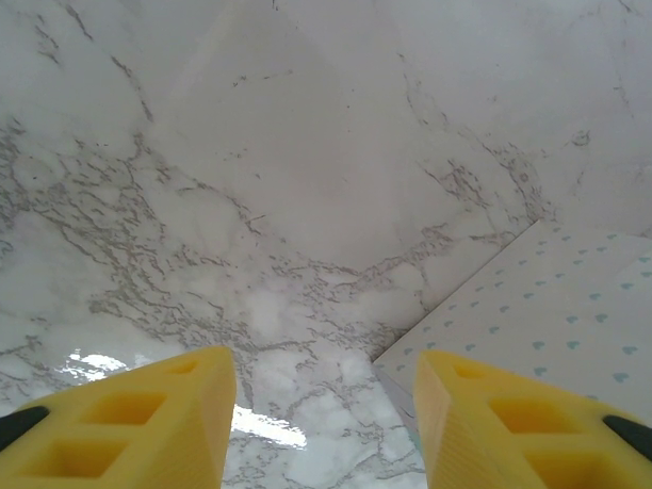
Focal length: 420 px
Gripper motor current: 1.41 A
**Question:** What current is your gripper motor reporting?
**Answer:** My gripper motor is reporting 1.41 A.

**Question:** Please compare point (623, 343) and point (597, 237) and say which is nearer to the camera.
**Answer:** Point (623, 343).

**Question:** Tell me if point (153, 278) is farther away than point (294, 280).
**Answer:** Nope.

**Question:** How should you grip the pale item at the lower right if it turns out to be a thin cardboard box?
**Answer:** Gently, without crushing it

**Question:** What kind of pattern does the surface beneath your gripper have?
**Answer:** Grey marble-like veining

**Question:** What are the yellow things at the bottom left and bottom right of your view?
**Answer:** They are the fingers of my gripper.

**Question:** need distance point (294, 280) to point (623, 343)
In centimeters, please.
**Answer:** 10.6 centimeters.

